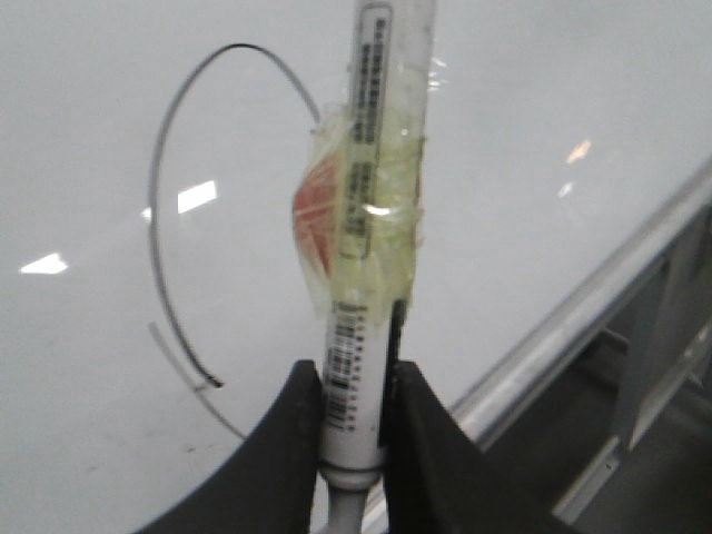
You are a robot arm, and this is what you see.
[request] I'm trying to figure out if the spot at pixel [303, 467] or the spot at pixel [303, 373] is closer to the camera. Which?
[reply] Closer: the spot at pixel [303, 467]
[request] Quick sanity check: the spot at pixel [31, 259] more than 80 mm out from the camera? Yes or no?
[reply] yes
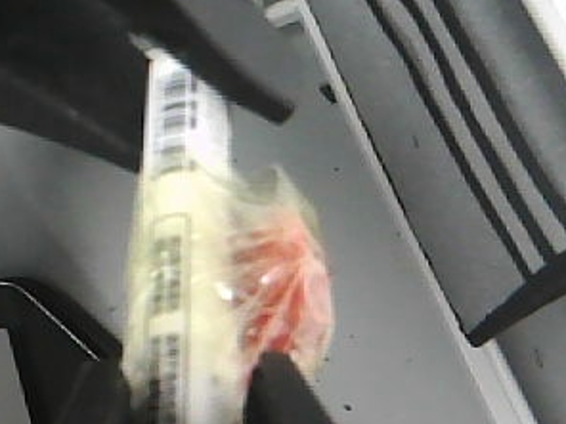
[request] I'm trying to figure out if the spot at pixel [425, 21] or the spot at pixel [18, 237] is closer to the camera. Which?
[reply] Closer: the spot at pixel [425, 21]
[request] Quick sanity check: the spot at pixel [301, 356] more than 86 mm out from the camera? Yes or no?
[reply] yes
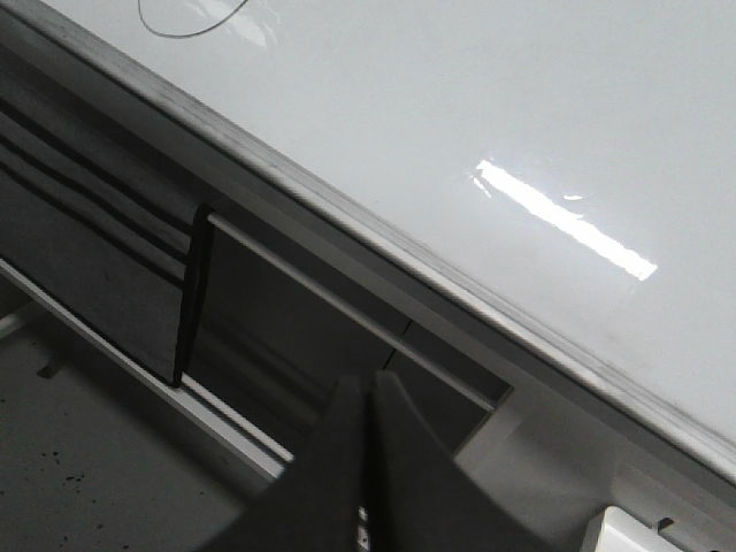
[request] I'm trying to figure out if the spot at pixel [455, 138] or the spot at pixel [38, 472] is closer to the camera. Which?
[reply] Closer: the spot at pixel [455, 138]
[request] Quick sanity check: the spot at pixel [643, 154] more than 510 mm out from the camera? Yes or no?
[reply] no
